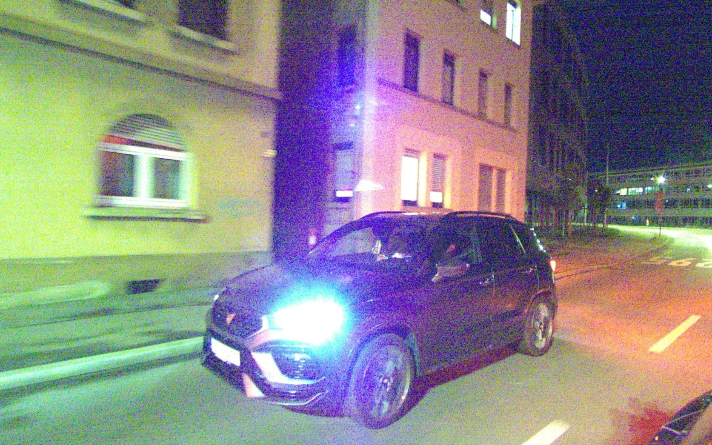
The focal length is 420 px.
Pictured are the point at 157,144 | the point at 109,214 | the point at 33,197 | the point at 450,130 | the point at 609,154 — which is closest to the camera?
the point at 33,197

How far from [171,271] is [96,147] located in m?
2.27

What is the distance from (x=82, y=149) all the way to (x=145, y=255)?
1852 millimetres

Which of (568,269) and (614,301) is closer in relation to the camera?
(614,301)

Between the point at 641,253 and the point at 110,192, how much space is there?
2004 centimetres

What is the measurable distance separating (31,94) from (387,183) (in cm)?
770

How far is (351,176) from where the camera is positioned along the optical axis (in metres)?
11.4

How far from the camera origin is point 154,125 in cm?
720

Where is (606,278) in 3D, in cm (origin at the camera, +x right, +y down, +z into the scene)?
(655, 139, 1143)

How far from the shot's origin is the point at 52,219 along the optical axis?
19.8ft

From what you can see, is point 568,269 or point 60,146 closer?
point 60,146

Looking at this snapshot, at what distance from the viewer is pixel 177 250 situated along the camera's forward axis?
7357mm

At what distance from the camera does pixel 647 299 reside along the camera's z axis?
27.8 ft

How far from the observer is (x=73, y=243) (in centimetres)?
623

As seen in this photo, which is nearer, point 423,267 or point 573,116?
point 423,267

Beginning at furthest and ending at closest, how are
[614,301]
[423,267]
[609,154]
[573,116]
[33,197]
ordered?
1. [609,154]
2. [573,116]
3. [614,301]
4. [33,197]
5. [423,267]

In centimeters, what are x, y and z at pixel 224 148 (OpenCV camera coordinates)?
(-251, -136, 790)

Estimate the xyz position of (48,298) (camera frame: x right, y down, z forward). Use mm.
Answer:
(-4509, 1062, 5988)

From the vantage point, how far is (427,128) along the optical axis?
12385mm

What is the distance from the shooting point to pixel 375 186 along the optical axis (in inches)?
428

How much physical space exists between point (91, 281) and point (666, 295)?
1083 cm

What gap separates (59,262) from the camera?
19.9 feet

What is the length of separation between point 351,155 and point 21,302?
7.92 m
